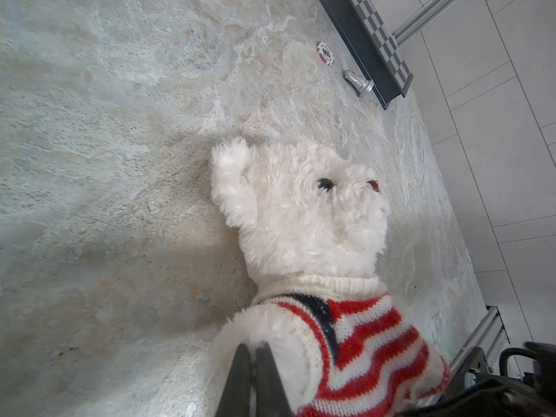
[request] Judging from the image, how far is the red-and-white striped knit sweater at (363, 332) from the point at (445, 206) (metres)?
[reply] 0.583
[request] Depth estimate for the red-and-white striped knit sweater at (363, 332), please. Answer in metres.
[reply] 0.137
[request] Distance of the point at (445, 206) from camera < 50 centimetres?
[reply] no
